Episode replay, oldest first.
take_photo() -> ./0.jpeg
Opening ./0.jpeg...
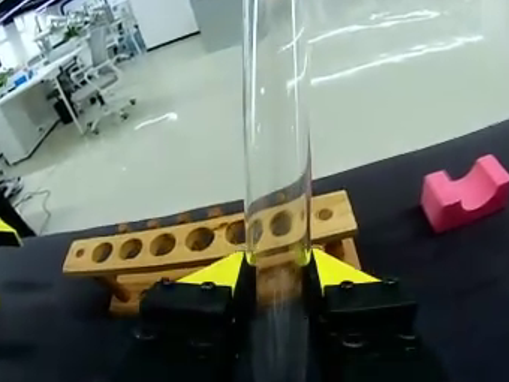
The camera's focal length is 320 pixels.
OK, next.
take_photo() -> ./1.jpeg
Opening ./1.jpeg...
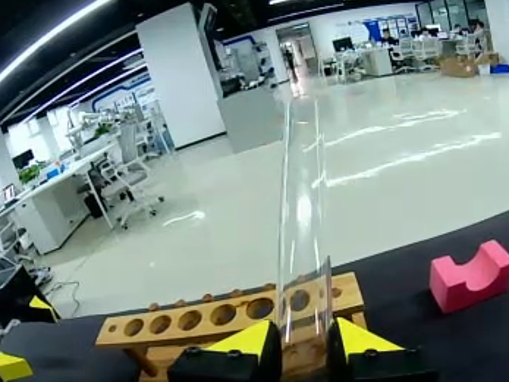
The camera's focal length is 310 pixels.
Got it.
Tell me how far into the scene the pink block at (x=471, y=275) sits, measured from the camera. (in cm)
23.4 cm
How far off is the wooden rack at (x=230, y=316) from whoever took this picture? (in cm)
23.0 cm
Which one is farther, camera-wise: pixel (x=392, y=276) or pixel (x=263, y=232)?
pixel (x=263, y=232)
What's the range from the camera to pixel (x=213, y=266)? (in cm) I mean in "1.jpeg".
189.4 cm
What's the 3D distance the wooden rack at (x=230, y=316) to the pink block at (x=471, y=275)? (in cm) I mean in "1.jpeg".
22.5 cm
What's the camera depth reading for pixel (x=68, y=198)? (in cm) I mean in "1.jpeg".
345.6 cm
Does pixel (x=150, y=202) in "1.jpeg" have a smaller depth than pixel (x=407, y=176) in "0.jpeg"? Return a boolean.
false
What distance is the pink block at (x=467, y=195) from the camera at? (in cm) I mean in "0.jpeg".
23.7 cm
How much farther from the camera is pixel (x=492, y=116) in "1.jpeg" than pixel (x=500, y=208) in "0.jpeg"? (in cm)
240.2 cm
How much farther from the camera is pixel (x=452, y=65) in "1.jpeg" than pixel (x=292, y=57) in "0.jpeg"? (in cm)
445.6 cm
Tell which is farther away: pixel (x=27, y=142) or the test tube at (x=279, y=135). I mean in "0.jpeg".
pixel (x=27, y=142)
